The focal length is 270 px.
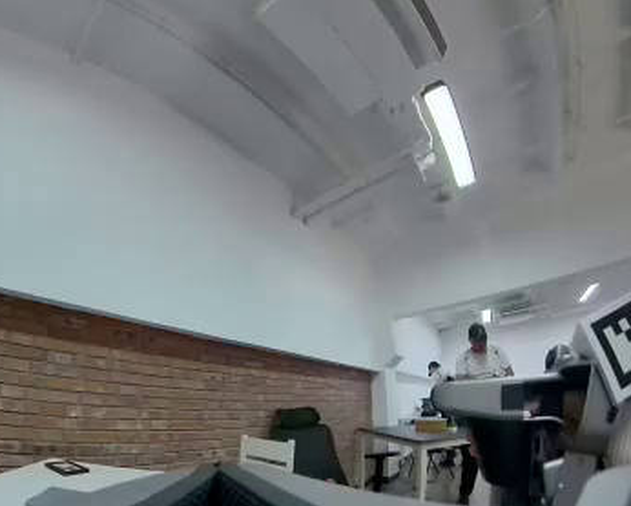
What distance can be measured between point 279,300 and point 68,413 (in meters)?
1.603

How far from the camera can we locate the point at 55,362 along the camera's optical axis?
744mm

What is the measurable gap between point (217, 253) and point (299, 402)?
4.597 feet

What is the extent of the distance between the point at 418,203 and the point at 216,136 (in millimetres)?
2570

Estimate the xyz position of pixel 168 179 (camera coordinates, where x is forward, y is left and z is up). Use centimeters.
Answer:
(156.7, 86.9, 49.7)

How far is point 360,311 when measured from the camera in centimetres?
340.1

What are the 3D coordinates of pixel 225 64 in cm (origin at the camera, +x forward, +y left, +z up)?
(177.4, 52.0, 134.6)

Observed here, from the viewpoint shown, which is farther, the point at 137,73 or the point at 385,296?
the point at 385,296

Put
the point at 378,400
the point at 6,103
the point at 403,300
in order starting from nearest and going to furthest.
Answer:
the point at 6,103 → the point at 378,400 → the point at 403,300

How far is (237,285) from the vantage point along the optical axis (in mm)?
1747

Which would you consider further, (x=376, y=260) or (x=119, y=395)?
(x=376, y=260)

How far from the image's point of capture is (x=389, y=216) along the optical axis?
12.406ft

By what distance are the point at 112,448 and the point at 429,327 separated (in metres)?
6.364

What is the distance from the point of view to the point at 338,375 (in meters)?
2.758

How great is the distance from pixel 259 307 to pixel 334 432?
1564mm

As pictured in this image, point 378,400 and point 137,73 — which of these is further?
point 378,400

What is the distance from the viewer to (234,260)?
1804mm

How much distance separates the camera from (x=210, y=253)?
64.48 inches

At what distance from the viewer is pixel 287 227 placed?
2.567 m

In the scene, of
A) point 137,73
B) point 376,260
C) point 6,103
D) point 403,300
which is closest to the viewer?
point 6,103

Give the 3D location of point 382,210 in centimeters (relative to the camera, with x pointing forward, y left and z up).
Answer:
(364.6, -82.2, 52.0)

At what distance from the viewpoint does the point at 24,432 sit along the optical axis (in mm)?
507

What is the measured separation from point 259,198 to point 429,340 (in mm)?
5116
